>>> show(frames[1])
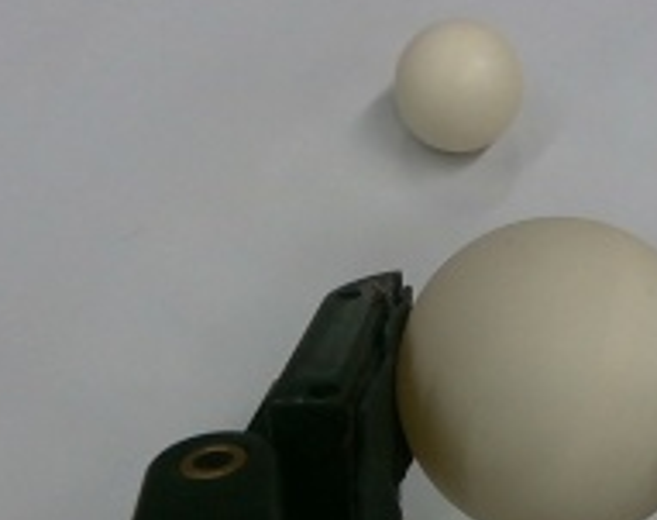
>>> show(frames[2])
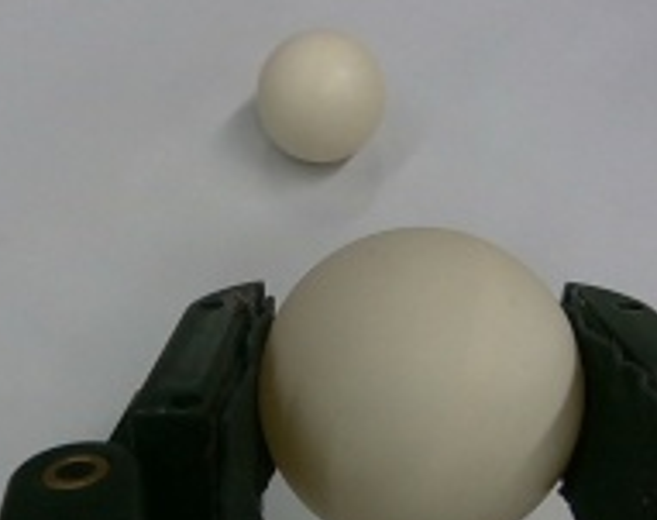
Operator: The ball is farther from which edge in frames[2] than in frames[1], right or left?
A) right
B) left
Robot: A
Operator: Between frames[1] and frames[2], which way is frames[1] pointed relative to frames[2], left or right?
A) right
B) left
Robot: B
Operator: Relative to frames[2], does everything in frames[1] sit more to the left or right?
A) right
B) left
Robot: A
